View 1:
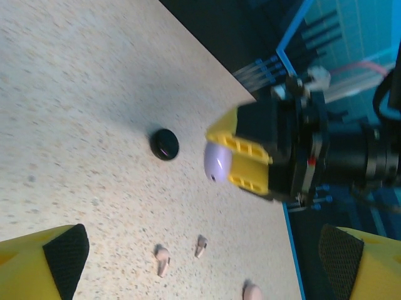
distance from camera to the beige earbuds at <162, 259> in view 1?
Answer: about 0.301 meters
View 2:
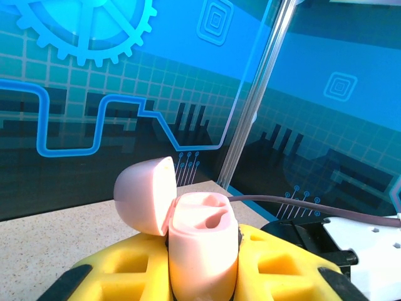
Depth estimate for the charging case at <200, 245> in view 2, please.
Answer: about 0.067 meters
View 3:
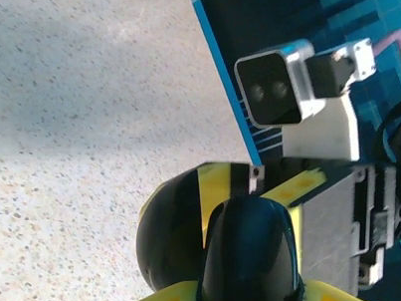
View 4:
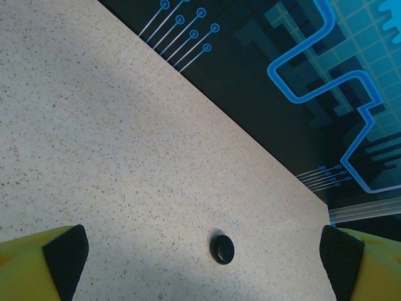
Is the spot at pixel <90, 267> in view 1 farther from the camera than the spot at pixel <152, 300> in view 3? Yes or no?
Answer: yes
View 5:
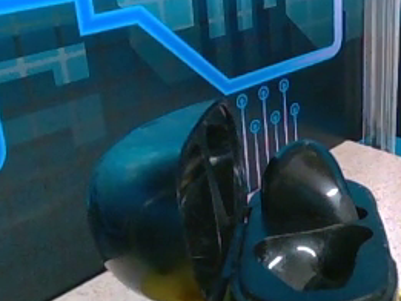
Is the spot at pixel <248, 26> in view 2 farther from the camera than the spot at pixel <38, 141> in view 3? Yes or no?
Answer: yes
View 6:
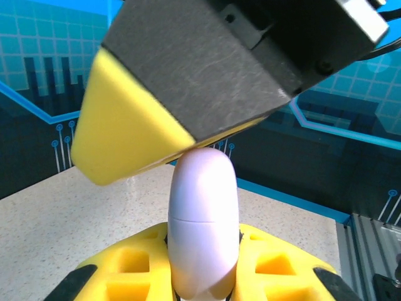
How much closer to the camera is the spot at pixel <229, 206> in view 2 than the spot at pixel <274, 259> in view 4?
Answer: 0.456 meters
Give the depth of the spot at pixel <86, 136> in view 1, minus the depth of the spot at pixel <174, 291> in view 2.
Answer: 0.196 meters
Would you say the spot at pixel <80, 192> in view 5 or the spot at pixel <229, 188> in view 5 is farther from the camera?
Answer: the spot at pixel <80, 192> in view 5
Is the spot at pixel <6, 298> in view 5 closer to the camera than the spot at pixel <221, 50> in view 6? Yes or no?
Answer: no
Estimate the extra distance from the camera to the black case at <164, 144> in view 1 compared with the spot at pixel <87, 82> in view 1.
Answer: about 0.057 meters
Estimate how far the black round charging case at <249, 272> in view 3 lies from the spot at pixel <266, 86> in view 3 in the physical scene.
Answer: about 0.153 meters
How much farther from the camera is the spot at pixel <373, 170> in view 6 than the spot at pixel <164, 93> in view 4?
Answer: 0.118 meters
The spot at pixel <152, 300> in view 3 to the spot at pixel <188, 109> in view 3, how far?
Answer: about 0.523 meters
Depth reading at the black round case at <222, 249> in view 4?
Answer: about 0.414 meters
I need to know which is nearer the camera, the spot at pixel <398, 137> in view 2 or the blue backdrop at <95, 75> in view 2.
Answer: the blue backdrop at <95, 75> in view 2
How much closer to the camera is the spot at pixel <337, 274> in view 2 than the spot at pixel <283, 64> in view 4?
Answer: 0.435 meters
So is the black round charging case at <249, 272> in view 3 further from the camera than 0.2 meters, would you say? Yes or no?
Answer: no
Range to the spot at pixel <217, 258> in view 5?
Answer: about 0.079 meters
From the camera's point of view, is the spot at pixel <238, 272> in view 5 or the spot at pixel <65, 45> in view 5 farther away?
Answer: the spot at pixel <65, 45> in view 5
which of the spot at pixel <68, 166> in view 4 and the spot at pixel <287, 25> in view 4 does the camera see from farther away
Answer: the spot at pixel <287, 25> in view 4
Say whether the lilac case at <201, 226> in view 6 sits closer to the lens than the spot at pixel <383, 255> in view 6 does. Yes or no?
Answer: yes
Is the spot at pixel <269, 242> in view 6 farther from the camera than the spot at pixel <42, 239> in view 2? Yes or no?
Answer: no
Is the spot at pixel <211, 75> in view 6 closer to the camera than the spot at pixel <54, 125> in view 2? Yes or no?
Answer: yes
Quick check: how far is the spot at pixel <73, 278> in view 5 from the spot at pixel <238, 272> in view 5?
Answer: about 0.593 meters
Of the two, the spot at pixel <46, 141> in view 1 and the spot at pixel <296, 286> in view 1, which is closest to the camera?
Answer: the spot at pixel <46, 141> in view 1
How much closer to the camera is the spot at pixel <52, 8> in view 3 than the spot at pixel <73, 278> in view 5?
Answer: 0.217 meters
